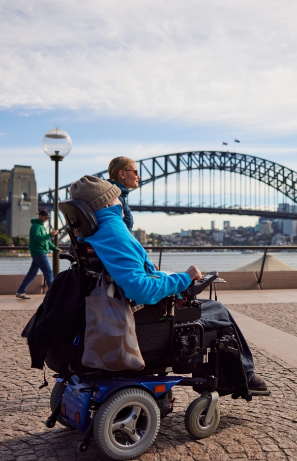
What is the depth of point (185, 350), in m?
2.45
